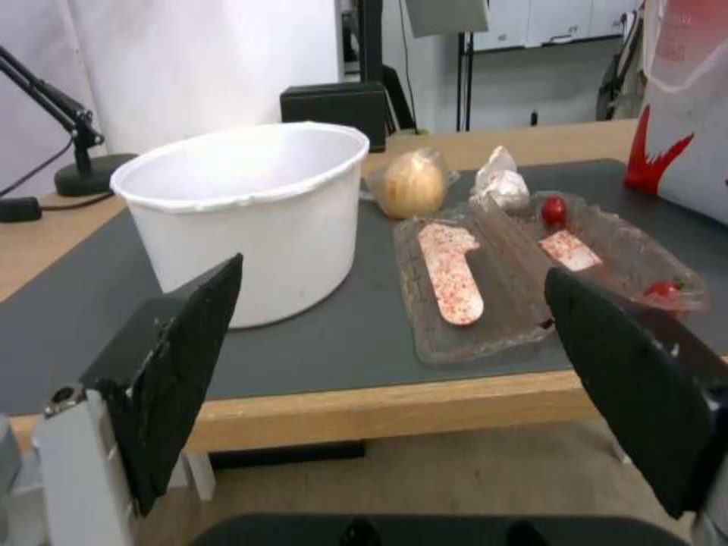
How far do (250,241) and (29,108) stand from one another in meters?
0.81

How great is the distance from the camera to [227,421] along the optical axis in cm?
24.0

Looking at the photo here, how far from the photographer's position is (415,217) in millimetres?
433

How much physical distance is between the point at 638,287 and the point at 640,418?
25.6 cm

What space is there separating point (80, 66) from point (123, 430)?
934 mm

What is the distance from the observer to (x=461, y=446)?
1.18m

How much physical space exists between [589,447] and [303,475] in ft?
2.96

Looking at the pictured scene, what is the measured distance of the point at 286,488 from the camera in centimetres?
109.6

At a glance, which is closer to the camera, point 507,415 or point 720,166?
point 507,415

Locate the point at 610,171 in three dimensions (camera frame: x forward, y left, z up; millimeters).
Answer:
(552, -375, 116)

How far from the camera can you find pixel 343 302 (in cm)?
32.4

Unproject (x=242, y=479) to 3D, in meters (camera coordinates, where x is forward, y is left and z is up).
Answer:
(1.122, 0.369, -0.473)

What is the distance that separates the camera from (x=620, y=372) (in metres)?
0.09

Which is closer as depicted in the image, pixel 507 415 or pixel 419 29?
pixel 507 415

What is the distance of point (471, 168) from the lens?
60.2cm

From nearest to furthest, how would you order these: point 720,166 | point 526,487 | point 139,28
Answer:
1. point 720,166
2. point 139,28
3. point 526,487

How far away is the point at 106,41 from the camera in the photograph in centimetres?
76.0

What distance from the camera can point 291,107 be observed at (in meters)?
0.68

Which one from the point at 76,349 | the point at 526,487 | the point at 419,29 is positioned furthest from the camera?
the point at 419,29

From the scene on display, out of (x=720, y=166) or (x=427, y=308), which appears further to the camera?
(x=720, y=166)

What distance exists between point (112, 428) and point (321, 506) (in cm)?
110.2

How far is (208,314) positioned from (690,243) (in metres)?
0.45

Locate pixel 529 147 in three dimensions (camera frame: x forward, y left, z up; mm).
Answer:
(693, -316, 179)
